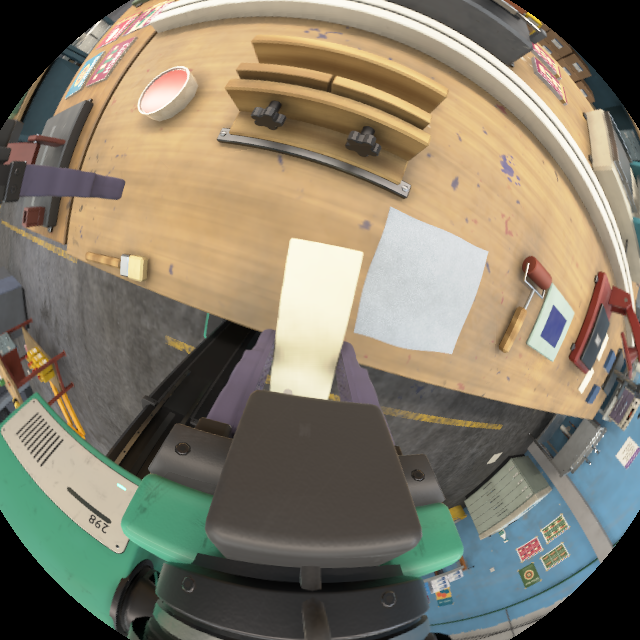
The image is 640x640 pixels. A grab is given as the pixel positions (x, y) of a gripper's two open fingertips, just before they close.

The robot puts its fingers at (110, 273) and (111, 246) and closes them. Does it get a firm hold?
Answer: Yes

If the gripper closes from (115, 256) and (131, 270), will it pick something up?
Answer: No

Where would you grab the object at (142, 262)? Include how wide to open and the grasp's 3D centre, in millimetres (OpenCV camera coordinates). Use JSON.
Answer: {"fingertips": [[113, 271], [115, 251]], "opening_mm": 41, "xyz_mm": [-391, -111, 289]}

